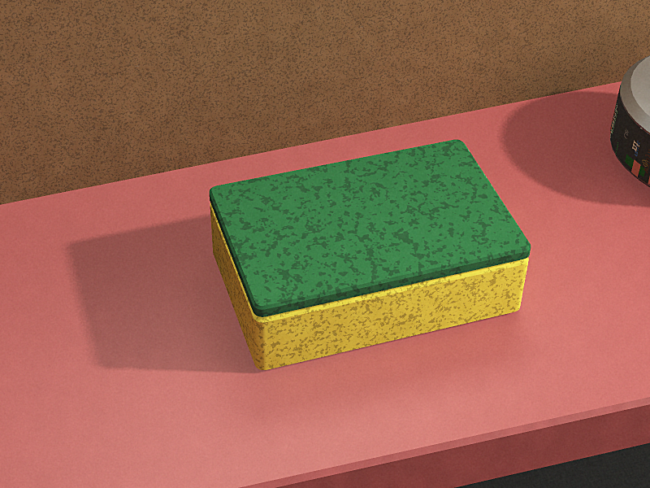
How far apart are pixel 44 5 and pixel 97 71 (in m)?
0.040

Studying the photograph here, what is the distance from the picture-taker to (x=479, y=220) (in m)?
0.485

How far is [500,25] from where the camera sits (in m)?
0.570

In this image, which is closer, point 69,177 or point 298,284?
point 298,284

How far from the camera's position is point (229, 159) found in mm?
569

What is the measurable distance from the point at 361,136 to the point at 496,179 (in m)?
0.069

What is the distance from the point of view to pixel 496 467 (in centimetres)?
46.7

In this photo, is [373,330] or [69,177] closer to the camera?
[373,330]

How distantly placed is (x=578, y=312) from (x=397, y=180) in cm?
9.2

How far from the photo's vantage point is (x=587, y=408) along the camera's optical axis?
18.22 inches

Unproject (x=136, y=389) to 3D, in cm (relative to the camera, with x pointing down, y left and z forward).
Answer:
(5.6, 7.3, 46.6)

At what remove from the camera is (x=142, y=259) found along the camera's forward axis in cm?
51.8

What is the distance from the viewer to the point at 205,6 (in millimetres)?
510

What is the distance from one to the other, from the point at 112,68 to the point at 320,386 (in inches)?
6.47

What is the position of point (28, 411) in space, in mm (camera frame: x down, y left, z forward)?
(63, 112, 457)

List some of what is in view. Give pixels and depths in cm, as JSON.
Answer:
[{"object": "sponge", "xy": [365, 252], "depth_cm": 47.0}]

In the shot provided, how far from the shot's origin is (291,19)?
0.528 metres

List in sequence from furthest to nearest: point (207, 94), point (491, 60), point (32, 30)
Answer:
point (491, 60), point (207, 94), point (32, 30)
